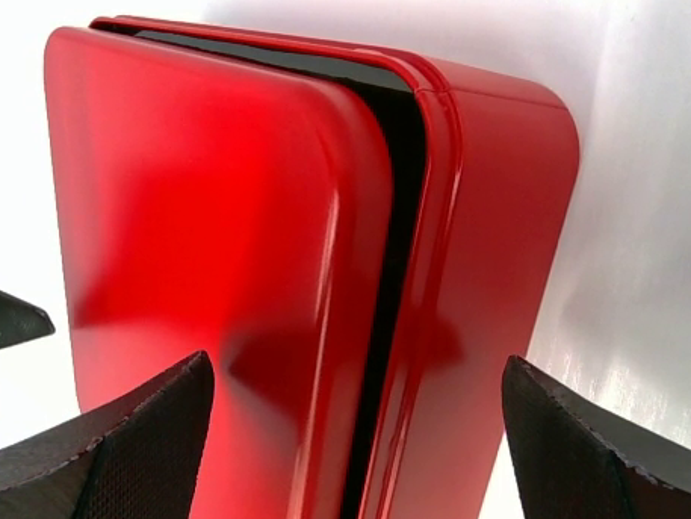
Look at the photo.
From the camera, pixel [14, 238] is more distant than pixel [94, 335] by 31 cm.
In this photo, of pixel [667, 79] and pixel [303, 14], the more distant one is pixel [303, 14].
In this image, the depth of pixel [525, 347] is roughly 17 cm.
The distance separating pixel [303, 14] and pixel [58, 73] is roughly 9 cm.
